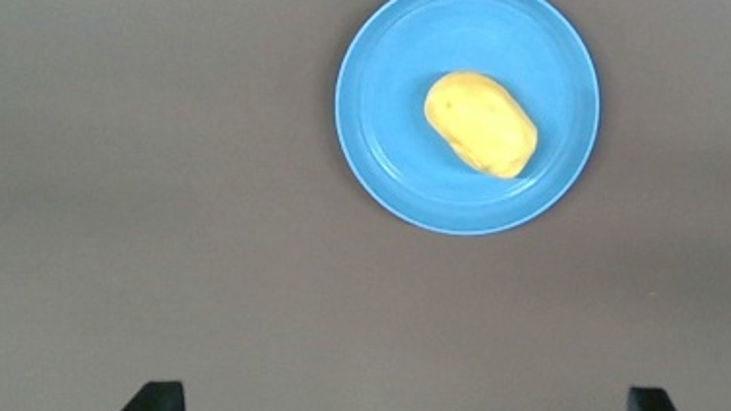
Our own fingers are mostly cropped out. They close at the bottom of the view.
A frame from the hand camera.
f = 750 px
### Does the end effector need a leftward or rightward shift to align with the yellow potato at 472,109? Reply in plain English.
Measured against the claw, the yellow potato at 472,109 lies right.

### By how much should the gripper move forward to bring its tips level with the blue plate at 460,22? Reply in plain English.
The along-axis distance from the fingertips to the blue plate at 460,22 works out to 16.3 in.

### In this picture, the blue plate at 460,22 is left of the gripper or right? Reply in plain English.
Measured against the claw, the blue plate at 460,22 lies right.

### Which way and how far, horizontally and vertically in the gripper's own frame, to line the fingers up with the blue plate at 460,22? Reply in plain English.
The sideways and vertical offset from the gripper's axis to the blue plate at 460,22 is 0.5 in to the right and 3.7 in up.

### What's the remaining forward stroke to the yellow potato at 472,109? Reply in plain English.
In the pointing direction, the distance still to close between the jaws and the yellow potato at 472,109 is 15.0 in.

